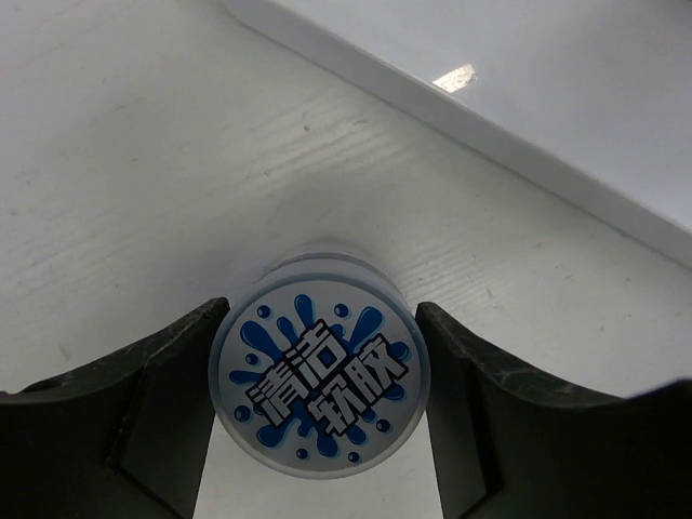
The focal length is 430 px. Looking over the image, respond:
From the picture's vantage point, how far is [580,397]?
0.07 metres

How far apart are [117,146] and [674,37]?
23.6 centimetres

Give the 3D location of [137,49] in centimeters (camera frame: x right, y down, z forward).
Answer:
(-8.0, -8.6, 16.9)

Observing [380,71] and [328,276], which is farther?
[380,71]

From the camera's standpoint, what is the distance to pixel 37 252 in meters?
0.18

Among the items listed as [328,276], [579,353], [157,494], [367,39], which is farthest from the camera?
[579,353]

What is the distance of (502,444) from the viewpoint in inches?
2.74

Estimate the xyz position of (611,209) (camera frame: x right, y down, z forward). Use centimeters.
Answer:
(12.1, -2.4, 18.6)

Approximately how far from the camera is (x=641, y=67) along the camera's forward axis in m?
0.18

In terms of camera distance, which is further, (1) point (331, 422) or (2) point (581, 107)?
(2) point (581, 107)

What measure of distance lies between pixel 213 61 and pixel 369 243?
0.10m

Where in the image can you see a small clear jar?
(321, 373)

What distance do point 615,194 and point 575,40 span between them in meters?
0.07

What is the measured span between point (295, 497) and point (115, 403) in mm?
161

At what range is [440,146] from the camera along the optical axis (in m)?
0.18

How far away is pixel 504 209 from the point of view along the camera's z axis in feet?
0.61

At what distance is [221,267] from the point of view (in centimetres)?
18.5

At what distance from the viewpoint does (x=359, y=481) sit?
0.674ft
